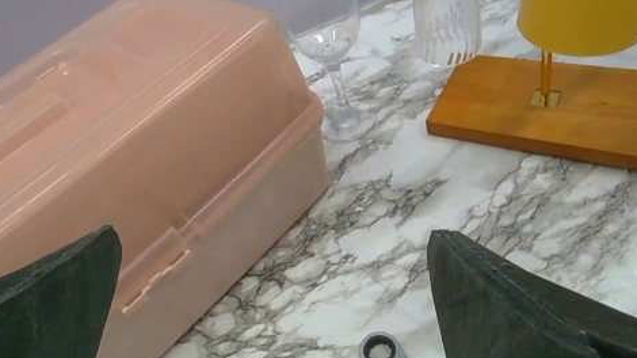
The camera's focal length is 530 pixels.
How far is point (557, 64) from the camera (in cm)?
56.8
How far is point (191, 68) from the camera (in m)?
0.40
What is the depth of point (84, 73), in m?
0.43
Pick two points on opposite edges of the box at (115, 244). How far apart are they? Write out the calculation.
Physical size ≈ 27.0 cm
Edges: (5, 77), (178, 338)
Size in the image = √((178 - 5)² + (338 - 77)²) = 313 px
